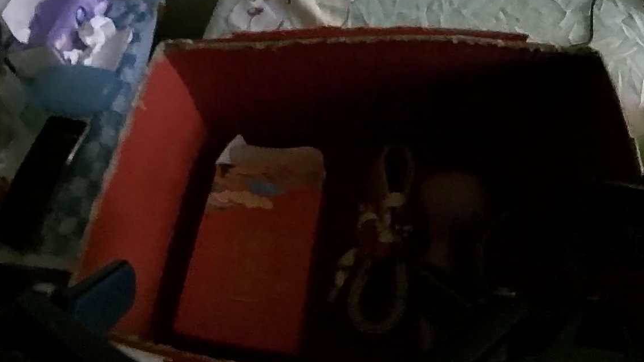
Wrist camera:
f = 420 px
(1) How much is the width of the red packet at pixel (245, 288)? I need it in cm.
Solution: Somewhere near 7.9 cm.
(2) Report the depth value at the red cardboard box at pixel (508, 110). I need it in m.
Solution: Roughly 0.257 m.
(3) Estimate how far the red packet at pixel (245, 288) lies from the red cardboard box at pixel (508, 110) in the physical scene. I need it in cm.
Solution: Close to 21.3 cm.
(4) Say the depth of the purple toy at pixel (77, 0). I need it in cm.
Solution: The depth is 51.0 cm.
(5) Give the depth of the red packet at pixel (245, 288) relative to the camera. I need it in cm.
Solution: Close to 25.6 cm.
